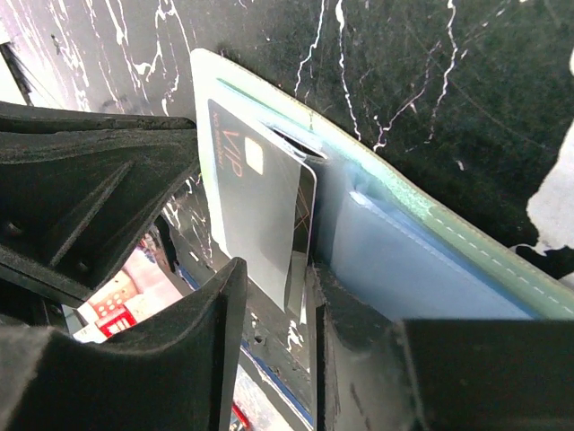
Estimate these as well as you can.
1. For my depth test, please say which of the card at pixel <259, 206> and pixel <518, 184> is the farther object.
the card at pixel <259, 206>
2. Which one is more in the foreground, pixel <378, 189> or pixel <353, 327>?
pixel <353, 327>
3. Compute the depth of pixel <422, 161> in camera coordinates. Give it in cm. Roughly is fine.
~9 centimeters
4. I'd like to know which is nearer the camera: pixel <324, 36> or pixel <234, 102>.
pixel <324, 36>
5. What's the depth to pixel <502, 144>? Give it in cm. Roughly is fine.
~8 centimeters
